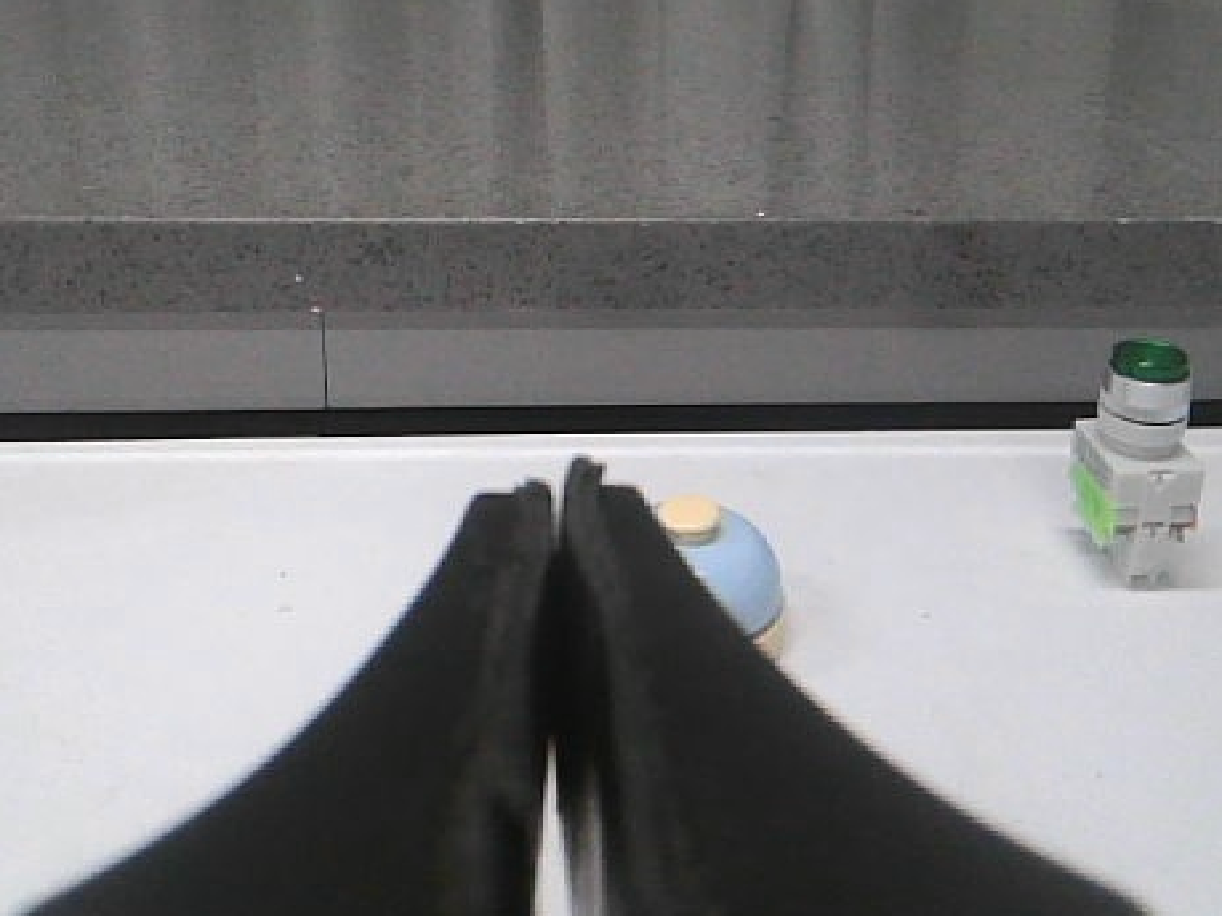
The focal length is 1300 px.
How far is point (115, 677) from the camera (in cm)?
40.4
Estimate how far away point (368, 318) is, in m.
0.52
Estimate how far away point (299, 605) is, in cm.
43.8
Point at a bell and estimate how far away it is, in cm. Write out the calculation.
Position in the image: (736, 560)
Edge pixels: (681, 497), (782, 617)
Size in the image = √((782 - 681)² + (617 - 497)²) = 157 px
Actual size ≈ 4.9 cm
Depth = focal length × actual size / size in the image = 1300 × 4.9 / 157 = 40.6 cm
